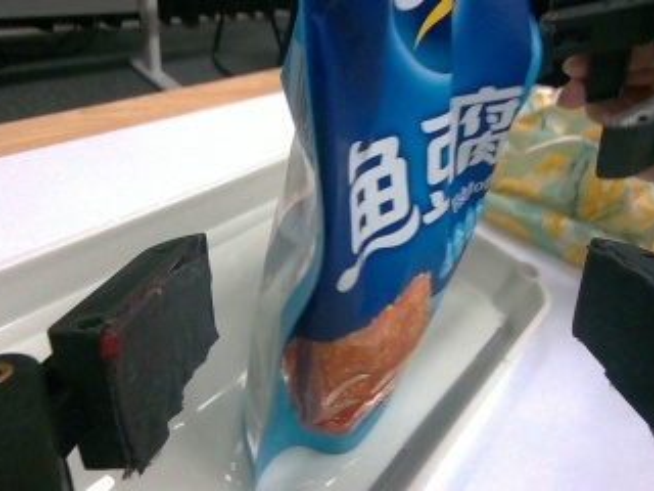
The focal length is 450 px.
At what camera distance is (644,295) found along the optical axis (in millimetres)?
74

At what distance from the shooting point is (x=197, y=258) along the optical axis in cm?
9.2

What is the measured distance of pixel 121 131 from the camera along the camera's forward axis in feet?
1.265

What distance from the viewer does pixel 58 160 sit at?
343 millimetres

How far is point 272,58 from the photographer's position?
7.092 feet

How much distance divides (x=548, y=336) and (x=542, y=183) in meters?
0.145

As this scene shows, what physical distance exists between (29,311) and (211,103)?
323mm

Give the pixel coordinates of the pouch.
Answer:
[401, 205]

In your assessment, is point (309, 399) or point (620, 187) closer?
point (309, 399)

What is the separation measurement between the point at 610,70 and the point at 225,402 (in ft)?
0.821

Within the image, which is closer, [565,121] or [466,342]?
[466,342]

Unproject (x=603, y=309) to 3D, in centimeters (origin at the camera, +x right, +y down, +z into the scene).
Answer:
(5.5, 1.3, 8.4)

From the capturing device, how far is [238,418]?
219 mm

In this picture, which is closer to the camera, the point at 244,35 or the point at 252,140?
the point at 252,140

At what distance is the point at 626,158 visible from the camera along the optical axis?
152 millimetres

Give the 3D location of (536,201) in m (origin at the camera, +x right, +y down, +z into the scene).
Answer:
(0.183, -0.038, 0.375)

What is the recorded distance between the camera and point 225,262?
293 millimetres

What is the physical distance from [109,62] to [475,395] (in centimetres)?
203.9
